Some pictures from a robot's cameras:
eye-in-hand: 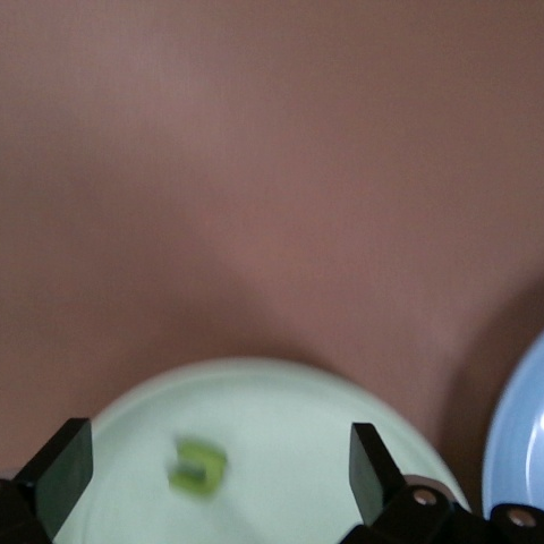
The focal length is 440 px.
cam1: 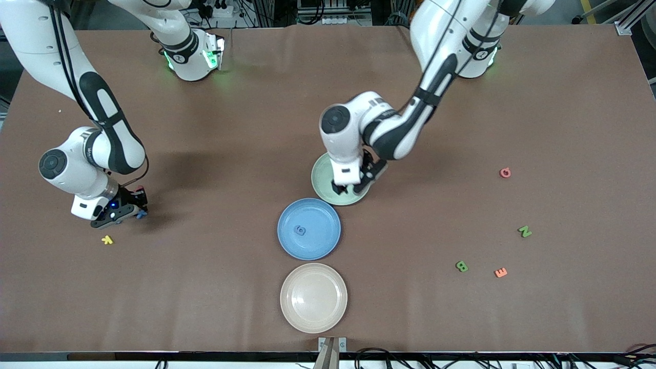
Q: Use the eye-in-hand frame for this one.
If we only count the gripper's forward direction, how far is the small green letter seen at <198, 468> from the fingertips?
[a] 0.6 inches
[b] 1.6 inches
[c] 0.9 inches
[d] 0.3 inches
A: b
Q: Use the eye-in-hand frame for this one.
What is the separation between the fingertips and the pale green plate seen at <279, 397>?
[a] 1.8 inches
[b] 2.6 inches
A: a
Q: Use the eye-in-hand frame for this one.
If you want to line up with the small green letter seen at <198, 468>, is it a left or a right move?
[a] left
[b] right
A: a
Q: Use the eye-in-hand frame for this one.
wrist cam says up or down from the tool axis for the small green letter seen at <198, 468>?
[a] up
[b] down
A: b
